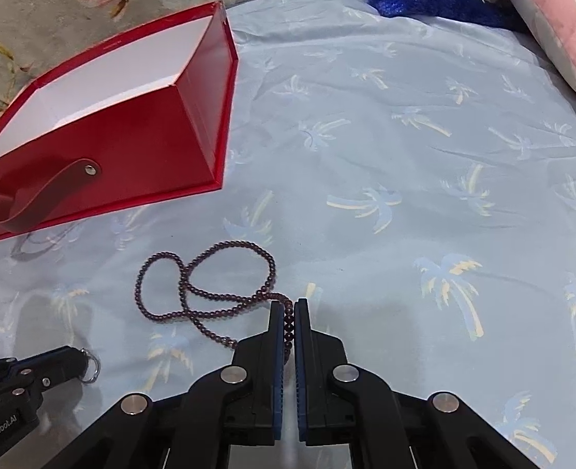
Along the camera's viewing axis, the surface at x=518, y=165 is 214 millimeters out.
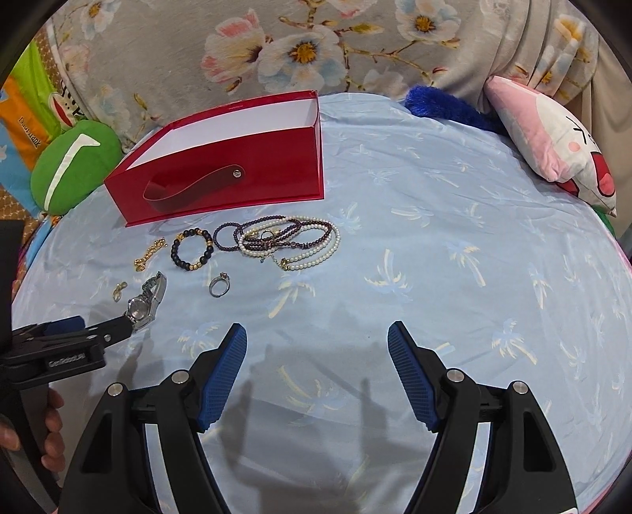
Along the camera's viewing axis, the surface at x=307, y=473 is 114 millimeters out.
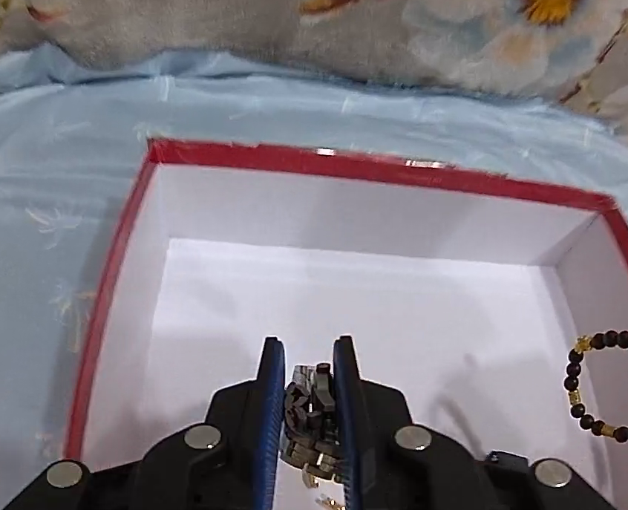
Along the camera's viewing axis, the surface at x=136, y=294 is 235 millimeters out.
